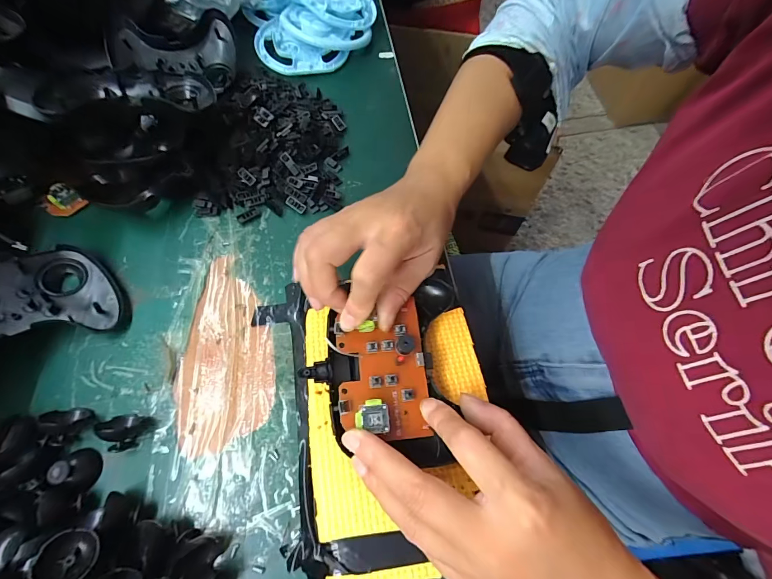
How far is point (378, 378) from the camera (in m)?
0.216
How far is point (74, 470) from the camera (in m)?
0.215
